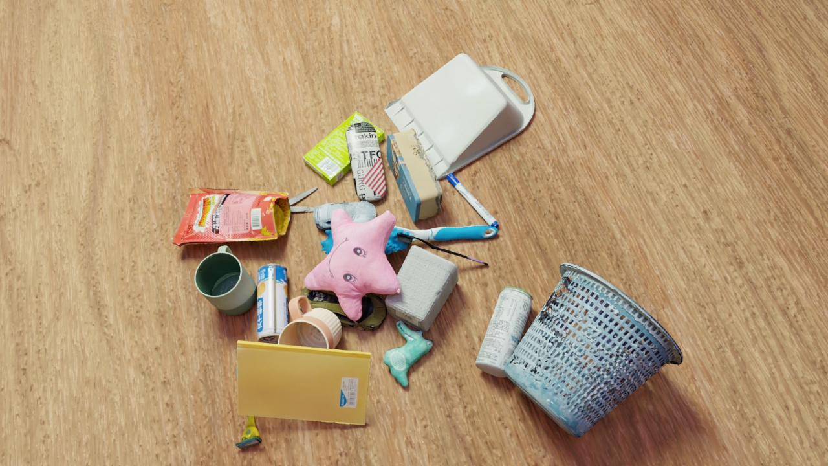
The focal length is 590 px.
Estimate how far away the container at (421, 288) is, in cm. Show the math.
Edge pixels: (437, 256), (406, 322)
True size ≈ 12.8 cm
Size in the image = √((437 − 406)² + (322 − 256)²) = 73 px
Distance from the camera = focal length × true size ÷ size in the image = 590 × 12.8 ÷ 73 = 103.5 cm
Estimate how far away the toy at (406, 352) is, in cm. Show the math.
Edge pixels: (421, 331), (392, 375)
True size ≈ 9.0 cm
Size in the image = √((421 − 392)² + (375 − 331)²) = 53 px
Distance from the camera = focal length × true size ÷ size in the image = 590 × 9.0 ÷ 53 = 100.2 cm
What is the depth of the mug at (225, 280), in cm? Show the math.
Edge pixels: (204, 258), (248, 311)
True size ≈ 12.1 cm
Size in the image = √((248 − 204)² + (311 − 258)²) = 69 px
Distance from the camera = focal length × true size ÷ size in the image = 590 × 12.1 ÷ 69 = 103.5 cm
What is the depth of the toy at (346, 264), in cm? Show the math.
Edge pixels: (346, 211), (346, 316)
True size ≈ 17.8 cm
Size in the image = 316 − 211 = 105 px
Distance from the camera = focal length × true size ÷ size in the image = 590 × 17.8 ÷ 105 = 100.0 cm
